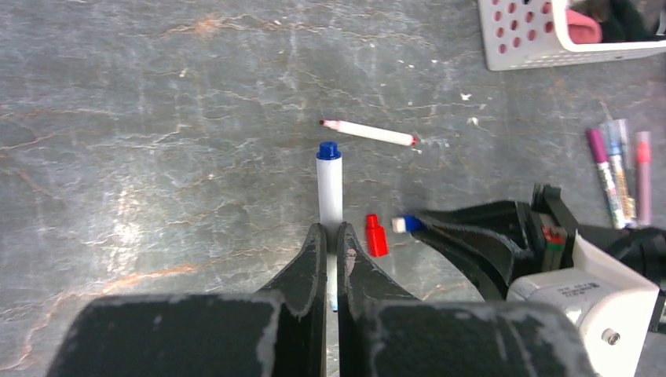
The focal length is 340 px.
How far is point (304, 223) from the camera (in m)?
0.26
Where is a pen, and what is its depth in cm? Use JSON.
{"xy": [595, 139], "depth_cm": 38.7}
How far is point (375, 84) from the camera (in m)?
0.28
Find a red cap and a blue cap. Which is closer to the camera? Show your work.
Red cap: pixel (375, 236), depth ≈ 27.3 cm
Blue cap: pixel (329, 153), depth ≈ 12.8 cm
Depths: 12.8 < 27.3
Closer to the camera: blue cap
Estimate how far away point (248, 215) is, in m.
0.24
